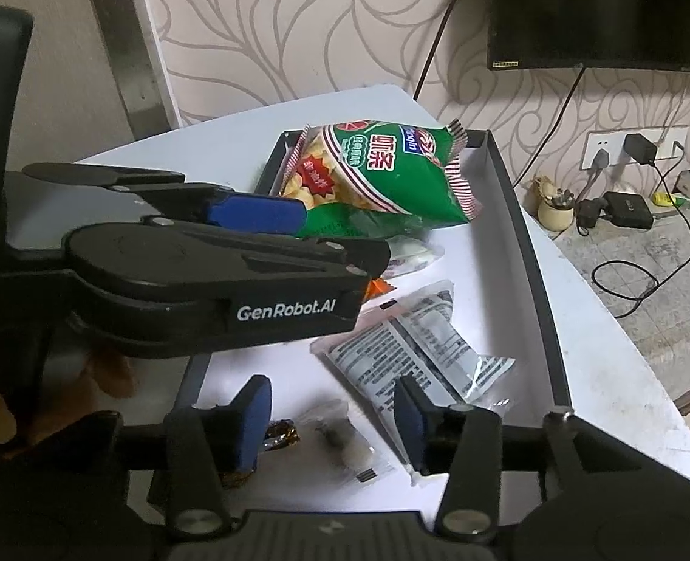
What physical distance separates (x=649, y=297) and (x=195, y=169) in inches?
30.62

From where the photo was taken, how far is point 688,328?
2.118 feet

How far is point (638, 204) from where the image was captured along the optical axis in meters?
0.841

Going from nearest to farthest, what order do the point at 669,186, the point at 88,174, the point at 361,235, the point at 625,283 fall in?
the point at 88,174, the point at 361,235, the point at 625,283, the point at 669,186

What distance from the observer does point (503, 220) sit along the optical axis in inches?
11.17

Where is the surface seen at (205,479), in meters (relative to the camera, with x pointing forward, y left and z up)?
(0.065, 0.022, -0.032)

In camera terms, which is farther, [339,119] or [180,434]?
[339,119]

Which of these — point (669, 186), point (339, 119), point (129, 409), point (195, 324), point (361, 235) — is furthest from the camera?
point (669, 186)

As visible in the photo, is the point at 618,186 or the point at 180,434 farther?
the point at 618,186

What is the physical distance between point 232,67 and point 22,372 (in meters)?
0.563

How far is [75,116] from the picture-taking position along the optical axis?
0.502 m

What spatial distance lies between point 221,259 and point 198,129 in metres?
0.418

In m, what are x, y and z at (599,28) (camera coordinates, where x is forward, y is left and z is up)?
(0.534, -0.391, 0.382)

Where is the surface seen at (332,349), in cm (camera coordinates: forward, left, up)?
(23.1, 0.6, -3.5)

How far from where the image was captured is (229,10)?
511 mm

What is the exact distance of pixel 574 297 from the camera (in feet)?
0.863

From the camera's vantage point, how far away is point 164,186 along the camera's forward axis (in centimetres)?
17.7

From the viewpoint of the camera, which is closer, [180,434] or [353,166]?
[180,434]

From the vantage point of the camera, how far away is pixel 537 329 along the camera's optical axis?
21.5 centimetres

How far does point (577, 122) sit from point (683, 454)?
0.728m

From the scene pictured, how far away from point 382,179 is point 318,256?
13.6 centimetres

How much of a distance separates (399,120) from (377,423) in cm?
33.2

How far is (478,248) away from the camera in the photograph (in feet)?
0.970
